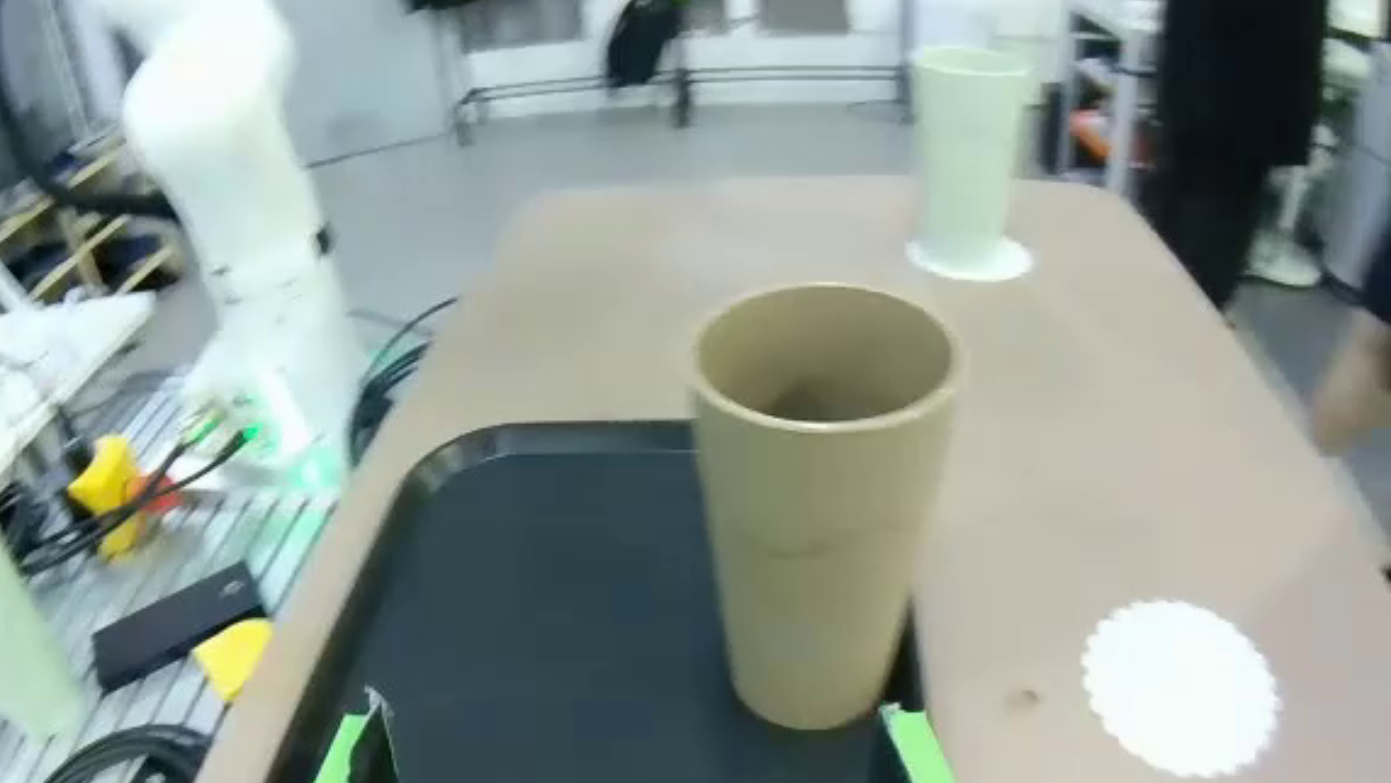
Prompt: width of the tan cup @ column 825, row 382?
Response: 7.3 cm.

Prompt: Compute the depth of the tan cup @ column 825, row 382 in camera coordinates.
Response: 31.2 cm.

